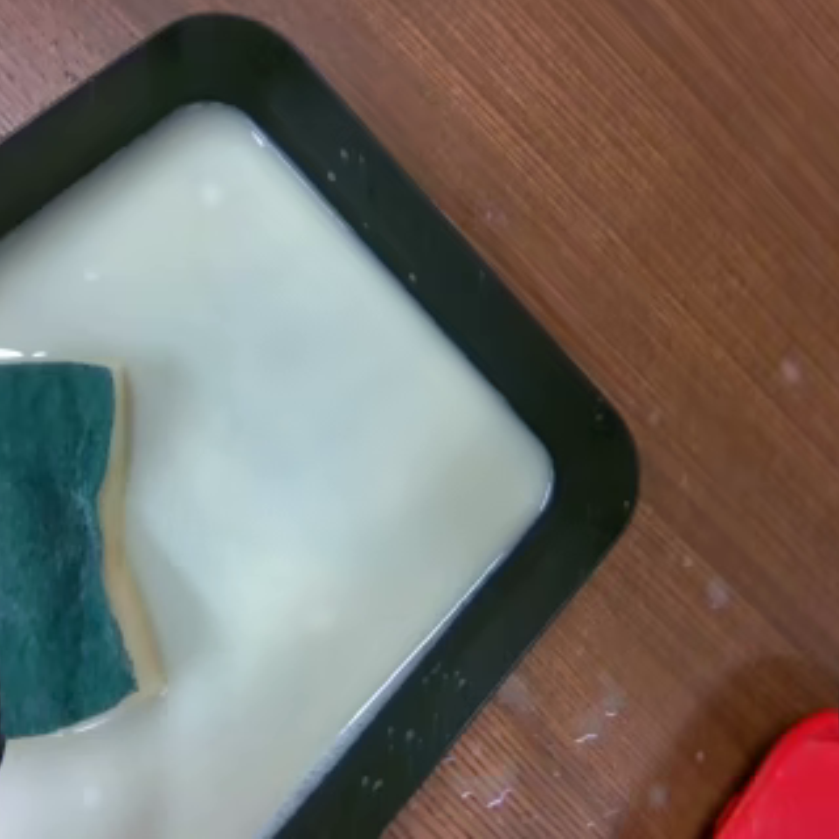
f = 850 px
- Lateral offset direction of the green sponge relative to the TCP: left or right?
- Should be left.
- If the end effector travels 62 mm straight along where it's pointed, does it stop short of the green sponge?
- Yes.
